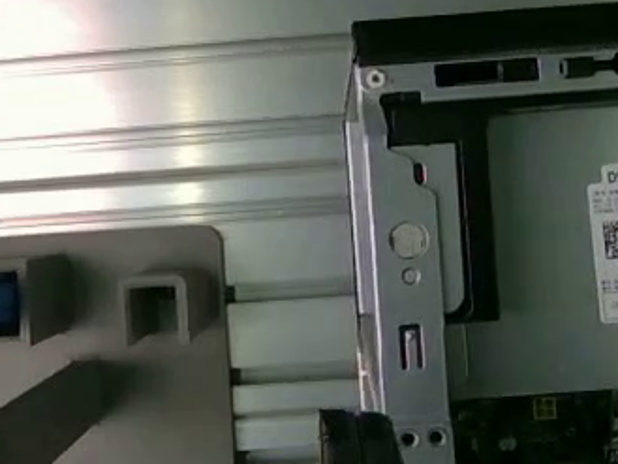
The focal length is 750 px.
How much distance separates the camera from the surface at (335,72)?
Answer: roughly 36 centimeters
Tell me the distance from the camera to the surface at (44,288).
Answer: roughly 34 centimeters
how about the surface at (177,177), is it farther than 23 centimeters from the camera
Answer: yes
